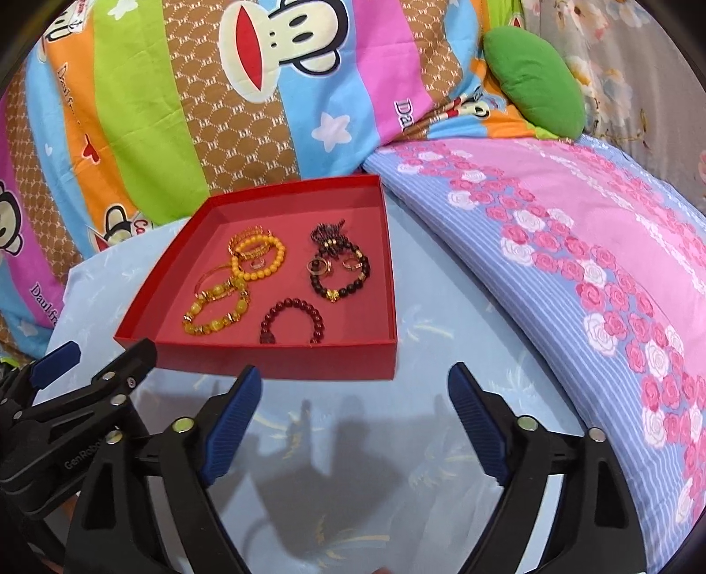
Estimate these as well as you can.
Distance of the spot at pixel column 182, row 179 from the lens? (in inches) 13.0 inches
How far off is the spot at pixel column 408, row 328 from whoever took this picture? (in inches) 8.5 inches
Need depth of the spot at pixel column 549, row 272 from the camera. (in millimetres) 194 millimetres
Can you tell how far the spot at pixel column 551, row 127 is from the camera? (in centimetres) 44.2 centimetres
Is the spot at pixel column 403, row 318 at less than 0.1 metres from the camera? no
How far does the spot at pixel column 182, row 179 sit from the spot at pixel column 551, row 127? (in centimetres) 79.3 centimetres
